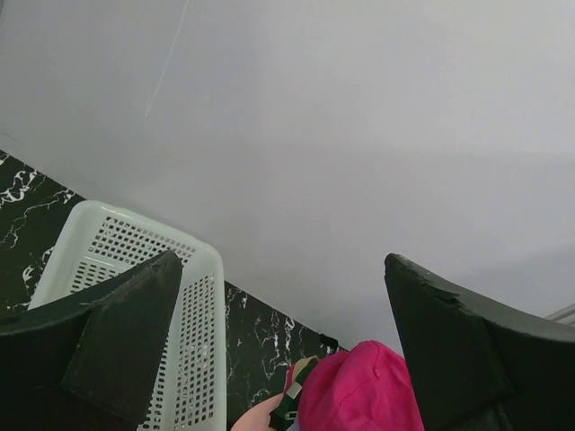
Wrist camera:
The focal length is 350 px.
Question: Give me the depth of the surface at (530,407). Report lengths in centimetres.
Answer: 6.6cm.

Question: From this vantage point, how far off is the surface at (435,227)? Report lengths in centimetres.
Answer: 67.5cm.

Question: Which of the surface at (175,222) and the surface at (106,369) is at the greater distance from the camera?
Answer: The surface at (175,222).

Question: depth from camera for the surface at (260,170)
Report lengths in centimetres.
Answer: 61.4cm.

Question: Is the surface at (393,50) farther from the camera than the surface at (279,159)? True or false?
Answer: False.

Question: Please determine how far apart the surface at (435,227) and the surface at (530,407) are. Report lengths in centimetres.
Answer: 65.5cm.

